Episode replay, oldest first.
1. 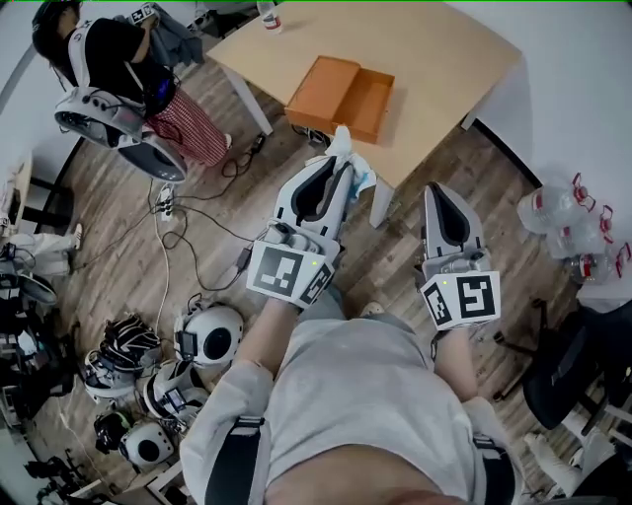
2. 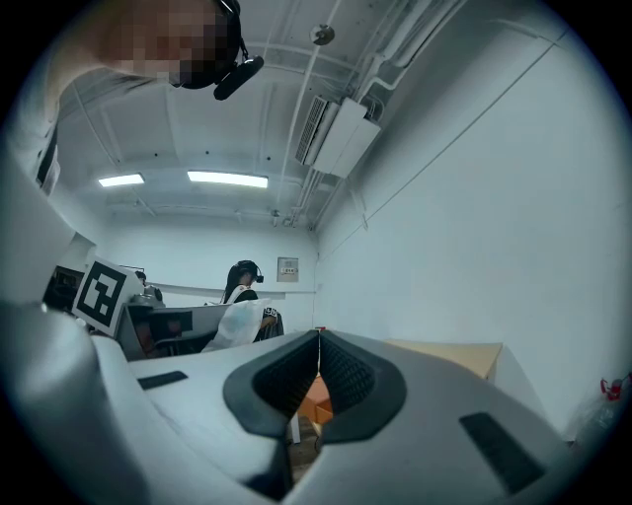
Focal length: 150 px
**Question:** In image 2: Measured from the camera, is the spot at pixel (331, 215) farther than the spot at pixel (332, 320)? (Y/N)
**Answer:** Y

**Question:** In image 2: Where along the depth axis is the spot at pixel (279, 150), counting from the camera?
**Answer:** roughly 7.0ft

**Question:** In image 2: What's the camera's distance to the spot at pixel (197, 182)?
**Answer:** roughly 7.5ft

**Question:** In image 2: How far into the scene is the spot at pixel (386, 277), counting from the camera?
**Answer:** roughly 4.9ft

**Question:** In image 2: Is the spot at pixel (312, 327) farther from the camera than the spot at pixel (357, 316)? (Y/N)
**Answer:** Y

